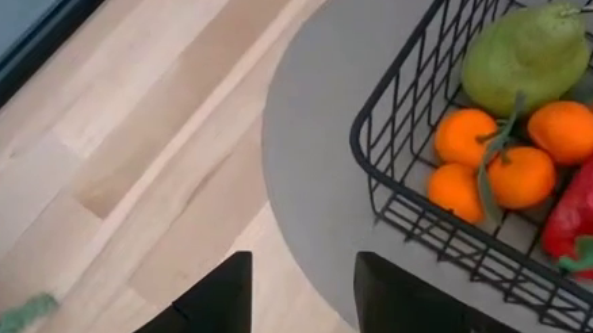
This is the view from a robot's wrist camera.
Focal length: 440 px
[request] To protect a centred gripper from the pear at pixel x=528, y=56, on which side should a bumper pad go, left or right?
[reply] right
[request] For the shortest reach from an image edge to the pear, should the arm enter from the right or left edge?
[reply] right
